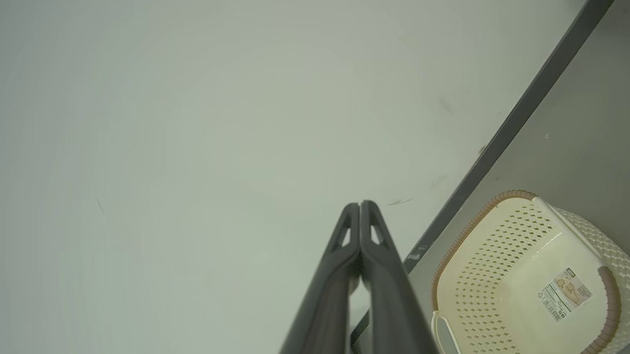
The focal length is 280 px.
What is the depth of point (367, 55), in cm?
43.0
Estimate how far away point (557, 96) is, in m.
0.451
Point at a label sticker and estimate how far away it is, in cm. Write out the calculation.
Location: (565, 293)
Edge pixels: (547, 310), (580, 280)
Apparent size = √((580 - 547)² + (310 - 280)²) = 45 px
Actual size ≈ 6.7 cm
Depth = focal length · actual size / apparent size = 280 · 6.7 / 45 = 41.7 cm
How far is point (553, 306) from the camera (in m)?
0.407
